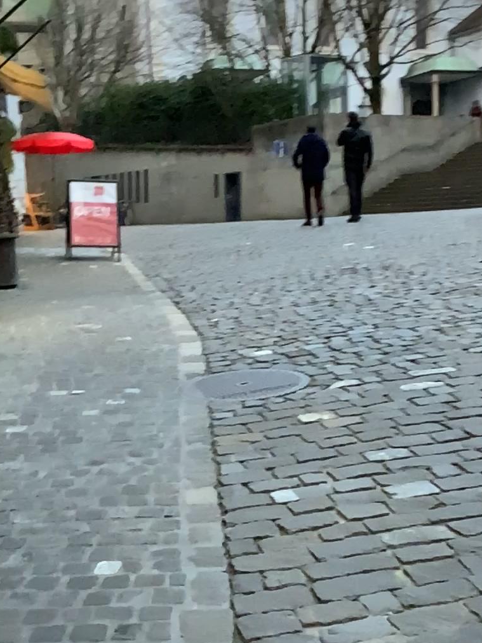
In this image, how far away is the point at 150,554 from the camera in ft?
10.5

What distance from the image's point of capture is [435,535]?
10.7 ft

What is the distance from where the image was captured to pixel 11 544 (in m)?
3.33

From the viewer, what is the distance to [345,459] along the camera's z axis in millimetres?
4092

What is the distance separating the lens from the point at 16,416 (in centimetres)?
486

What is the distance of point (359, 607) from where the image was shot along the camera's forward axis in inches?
110
